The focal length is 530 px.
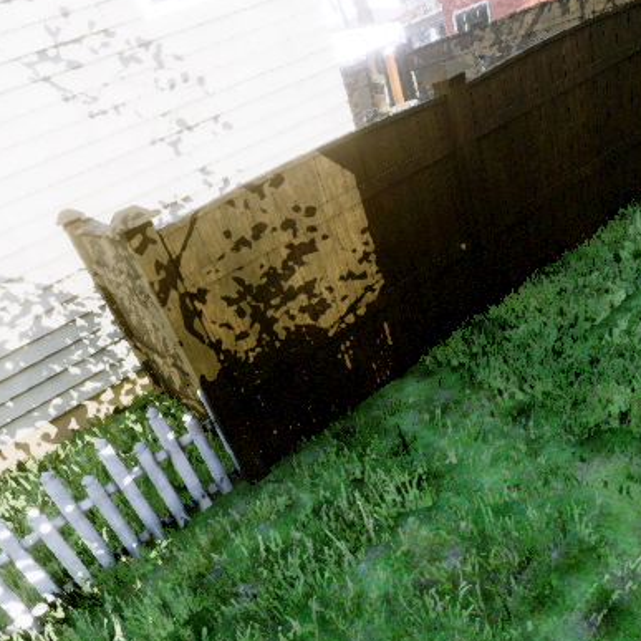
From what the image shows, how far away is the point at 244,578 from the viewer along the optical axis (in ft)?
12.2

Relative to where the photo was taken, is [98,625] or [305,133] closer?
[98,625]

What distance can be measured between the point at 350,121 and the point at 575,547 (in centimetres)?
683

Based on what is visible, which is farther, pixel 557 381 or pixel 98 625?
pixel 557 381

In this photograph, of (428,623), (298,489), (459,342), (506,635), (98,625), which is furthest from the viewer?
(459,342)

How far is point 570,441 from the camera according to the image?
4.02 m

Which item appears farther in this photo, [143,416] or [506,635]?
[143,416]

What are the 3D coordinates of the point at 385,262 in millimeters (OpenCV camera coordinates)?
(599, -528, 5203)

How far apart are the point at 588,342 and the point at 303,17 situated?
574cm

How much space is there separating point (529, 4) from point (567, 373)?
23.6 metres

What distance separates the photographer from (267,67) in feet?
24.5

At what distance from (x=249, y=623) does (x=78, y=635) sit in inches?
55.3

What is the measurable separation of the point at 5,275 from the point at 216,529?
13.1 feet

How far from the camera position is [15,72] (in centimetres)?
583

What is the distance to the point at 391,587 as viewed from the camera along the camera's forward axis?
3121 mm

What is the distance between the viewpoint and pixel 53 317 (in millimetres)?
6369

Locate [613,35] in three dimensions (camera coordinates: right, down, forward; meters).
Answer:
(3.24, -3.13, 6.51)

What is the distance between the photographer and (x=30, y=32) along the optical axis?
231 inches

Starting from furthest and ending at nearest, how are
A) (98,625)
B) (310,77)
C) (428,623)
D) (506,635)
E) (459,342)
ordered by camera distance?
(310,77) > (459,342) > (98,625) > (428,623) > (506,635)

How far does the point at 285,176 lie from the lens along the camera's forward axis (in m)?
4.45

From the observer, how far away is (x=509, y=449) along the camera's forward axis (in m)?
4.13

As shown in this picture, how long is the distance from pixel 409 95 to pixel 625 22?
1284 centimetres

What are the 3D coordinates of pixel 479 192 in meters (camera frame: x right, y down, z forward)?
(1.59, -1.26, 5.66)
